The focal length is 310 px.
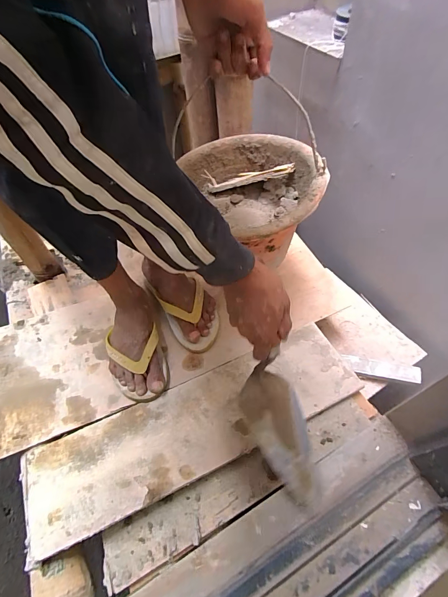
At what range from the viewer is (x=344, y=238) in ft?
2.406

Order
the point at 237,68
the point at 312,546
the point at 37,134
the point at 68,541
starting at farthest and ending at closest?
the point at 68,541 → the point at 237,68 → the point at 312,546 → the point at 37,134

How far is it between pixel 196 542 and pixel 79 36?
23.28 inches

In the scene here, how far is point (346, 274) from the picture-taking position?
2.539 ft

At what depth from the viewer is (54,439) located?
0.527 meters

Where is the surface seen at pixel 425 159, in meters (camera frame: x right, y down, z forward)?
(0.335, -0.232, 0.519)

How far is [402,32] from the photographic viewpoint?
0.469 meters

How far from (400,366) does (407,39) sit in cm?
56.6

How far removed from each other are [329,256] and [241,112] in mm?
394

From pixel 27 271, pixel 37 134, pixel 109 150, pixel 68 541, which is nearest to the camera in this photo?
pixel 37 134

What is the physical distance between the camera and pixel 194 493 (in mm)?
493

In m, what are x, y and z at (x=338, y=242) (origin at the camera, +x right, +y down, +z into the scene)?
(0.275, -0.135, 0.751)

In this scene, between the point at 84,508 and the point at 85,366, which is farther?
the point at 85,366

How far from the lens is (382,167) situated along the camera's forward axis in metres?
0.594

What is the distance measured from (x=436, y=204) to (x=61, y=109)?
1.858 feet

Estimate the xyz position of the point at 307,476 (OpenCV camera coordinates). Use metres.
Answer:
(0.103, 0.220, 0.385)

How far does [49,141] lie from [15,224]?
1.601ft

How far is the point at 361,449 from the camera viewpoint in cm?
40.5

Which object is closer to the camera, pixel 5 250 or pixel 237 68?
pixel 237 68

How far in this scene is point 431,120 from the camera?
486 millimetres

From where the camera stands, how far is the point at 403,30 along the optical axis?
1.530ft

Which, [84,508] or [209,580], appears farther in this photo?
[84,508]

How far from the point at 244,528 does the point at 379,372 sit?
0.415 metres
